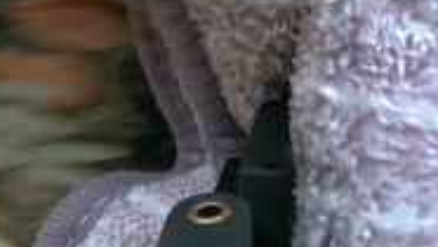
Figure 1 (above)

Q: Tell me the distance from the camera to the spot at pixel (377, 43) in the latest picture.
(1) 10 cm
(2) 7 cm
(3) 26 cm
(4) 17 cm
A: 2
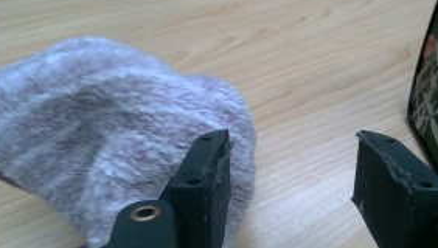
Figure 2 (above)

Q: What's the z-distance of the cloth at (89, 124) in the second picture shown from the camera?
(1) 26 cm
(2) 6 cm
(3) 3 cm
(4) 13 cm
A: 4
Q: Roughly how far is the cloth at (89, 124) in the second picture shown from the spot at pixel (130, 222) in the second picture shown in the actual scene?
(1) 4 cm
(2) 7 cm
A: 2
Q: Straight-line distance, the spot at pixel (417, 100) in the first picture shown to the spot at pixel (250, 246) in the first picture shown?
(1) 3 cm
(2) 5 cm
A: 1
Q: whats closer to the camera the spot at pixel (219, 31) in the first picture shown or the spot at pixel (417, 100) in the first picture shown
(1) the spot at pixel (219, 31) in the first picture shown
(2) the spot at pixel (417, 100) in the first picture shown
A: 2
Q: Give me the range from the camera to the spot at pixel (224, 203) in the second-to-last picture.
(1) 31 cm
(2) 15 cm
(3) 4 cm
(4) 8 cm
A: 4
